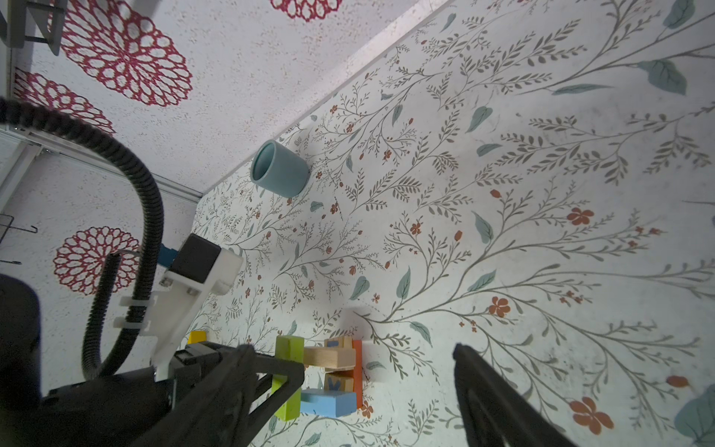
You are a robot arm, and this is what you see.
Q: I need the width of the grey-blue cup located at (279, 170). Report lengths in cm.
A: The grey-blue cup located at (279, 170) is approximately 10 centimetres in width.
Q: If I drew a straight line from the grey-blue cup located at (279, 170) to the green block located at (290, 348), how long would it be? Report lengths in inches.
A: The distance from the grey-blue cup located at (279, 170) to the green block located at (290, 348) is 10 inches.
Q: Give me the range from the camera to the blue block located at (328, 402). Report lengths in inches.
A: The distance between the lens and the blue block located at (328, 402) is 9 inches.
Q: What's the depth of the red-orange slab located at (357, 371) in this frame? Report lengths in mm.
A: Seen from the camera, the red-orange slab located at (357, 371) lies at a depth of 266 millimetres.
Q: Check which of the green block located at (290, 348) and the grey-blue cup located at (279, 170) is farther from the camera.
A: Seen from the camera, of the green block located at (290, 348) and the grey-blue cup located at (279, 170) the further one is the grey-blue cup.
